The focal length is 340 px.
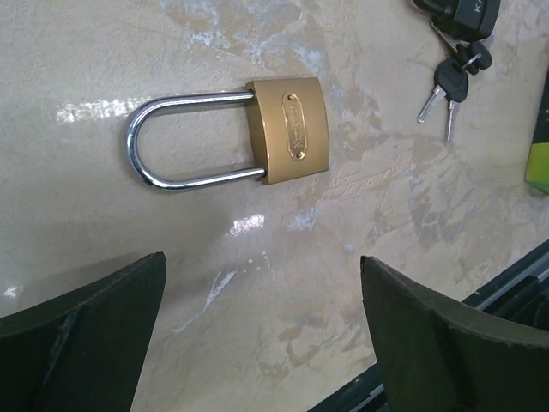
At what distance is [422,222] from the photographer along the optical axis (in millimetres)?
291

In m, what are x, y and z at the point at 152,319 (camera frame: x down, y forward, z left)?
(0.044, 0.132, 0.051)

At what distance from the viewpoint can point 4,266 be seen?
0.139 m

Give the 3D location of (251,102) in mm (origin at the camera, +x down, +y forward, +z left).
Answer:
(-58, 184, 16)

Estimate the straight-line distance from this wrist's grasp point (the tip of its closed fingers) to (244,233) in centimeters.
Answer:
5.2

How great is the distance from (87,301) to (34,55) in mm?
111

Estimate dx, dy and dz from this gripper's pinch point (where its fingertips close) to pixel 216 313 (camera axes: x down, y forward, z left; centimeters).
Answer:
(3.7, 4.6, 2.9)

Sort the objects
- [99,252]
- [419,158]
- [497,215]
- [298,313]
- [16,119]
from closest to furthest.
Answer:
[16,119]
[99,252]
[298,313]
[419,158]
[497,215]

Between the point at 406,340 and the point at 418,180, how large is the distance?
0.695 feet

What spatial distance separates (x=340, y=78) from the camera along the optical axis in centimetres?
22.4

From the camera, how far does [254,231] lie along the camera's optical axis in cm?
20.1

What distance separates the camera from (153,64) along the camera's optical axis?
0.529ft

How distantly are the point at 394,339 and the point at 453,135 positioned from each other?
0.255 meters

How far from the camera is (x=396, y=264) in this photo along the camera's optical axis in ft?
0.913

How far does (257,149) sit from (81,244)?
0.329 ft

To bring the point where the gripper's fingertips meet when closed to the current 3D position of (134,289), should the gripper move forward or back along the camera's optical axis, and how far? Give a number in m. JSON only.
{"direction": "back", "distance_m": 0.033}

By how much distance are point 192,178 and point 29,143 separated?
71mm

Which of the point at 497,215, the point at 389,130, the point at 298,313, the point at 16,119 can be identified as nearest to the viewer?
the point at 16,119

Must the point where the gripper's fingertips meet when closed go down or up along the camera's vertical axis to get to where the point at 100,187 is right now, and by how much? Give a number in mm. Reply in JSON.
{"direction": "up", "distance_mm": 34}

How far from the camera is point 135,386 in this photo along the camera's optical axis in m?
0.118

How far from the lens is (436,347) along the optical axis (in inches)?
3.07

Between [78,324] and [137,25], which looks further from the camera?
[137,25]

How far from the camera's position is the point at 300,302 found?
0.227 m

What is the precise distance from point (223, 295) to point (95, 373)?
0.105m

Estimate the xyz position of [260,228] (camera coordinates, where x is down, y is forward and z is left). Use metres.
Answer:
(0.012, 0.203, 0.012)

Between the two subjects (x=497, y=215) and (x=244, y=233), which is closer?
(x=244, y=233)

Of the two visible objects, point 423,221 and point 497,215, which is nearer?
point 423,221
